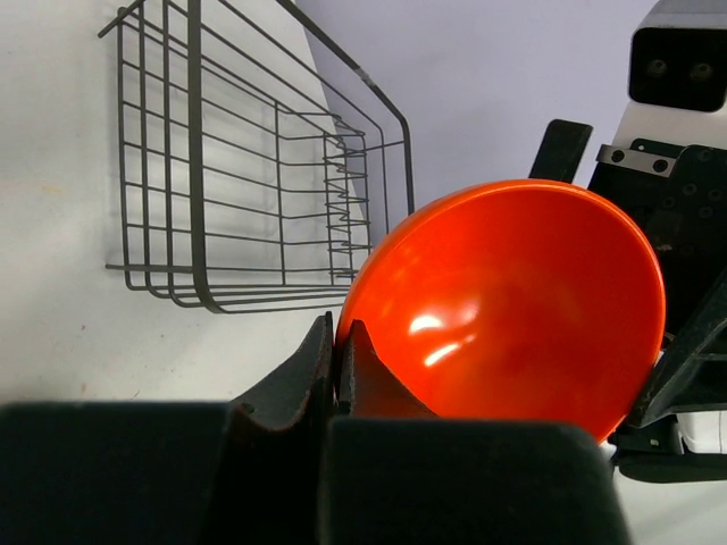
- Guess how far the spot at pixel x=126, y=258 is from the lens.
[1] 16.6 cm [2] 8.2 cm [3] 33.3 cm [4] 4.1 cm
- 3
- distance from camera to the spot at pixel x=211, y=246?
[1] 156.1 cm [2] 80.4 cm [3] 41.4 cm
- 3
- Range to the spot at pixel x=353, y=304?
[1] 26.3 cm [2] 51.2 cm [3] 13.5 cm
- 3
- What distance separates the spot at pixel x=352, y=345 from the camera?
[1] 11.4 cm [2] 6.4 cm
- 1
